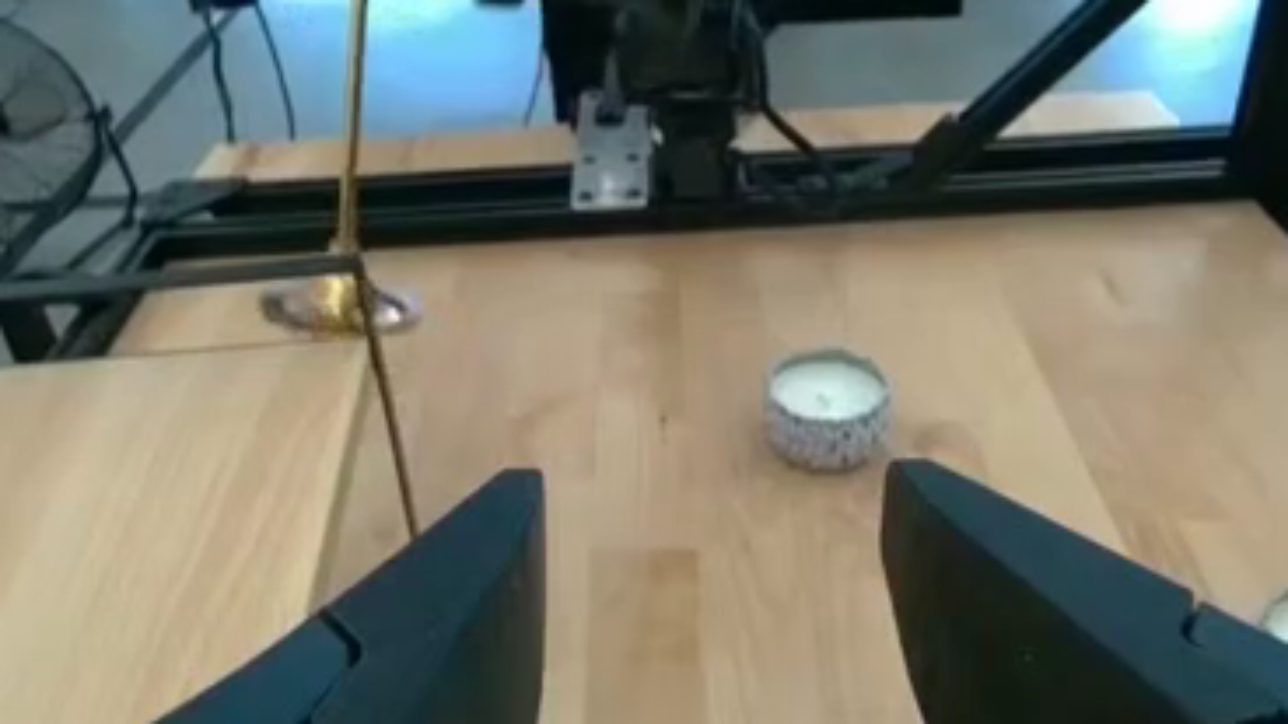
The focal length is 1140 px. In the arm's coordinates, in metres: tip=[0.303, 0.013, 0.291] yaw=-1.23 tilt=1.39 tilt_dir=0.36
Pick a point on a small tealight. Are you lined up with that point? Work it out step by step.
Small tealight: pixel (827, 403)
Where the gripper would land, going straight down: below the image
Offset right in the image ≈ 0.076 m
Offset up in the image ≈ 0.357 m
Image right, in the arm's axes = (cos(yaw), sin(yaw)) = (cos(-1.23), sin(-1.23)) = (0.334, -0.942)
Image up, in the arm's axes = (-sin(yaw), cos(yaw)) = (0.942, 0.334)
Move = offset right * image right + offset up * image up = 0.076 * (0.334, -0.942) + 0.357 * (0.942, 0.334) = (0.362, 0.048) m
Target = tip + move = (0.303, 0.013) + (0.362, 0.048) = (0.665, 0.061) m
Length of the move = sqrt(0.362^2 + 0.048^2) = 0.365 m
Lined up (within 0.02 m)? 0.365 >= 0.02, so no
